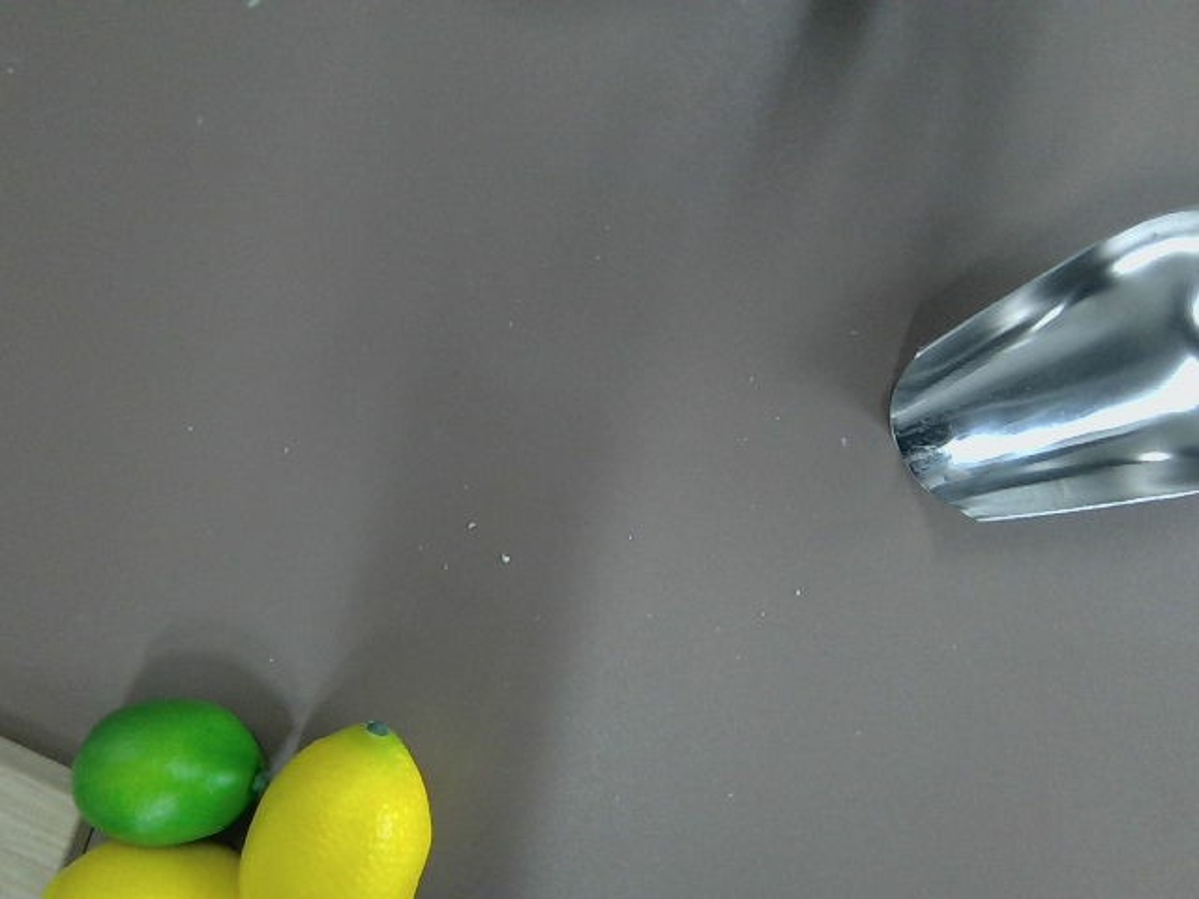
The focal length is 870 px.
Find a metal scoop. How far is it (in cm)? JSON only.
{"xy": [1057, 403], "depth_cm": 31.5}
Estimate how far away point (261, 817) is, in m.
0.31
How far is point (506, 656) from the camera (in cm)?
35.4
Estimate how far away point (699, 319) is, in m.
0.34
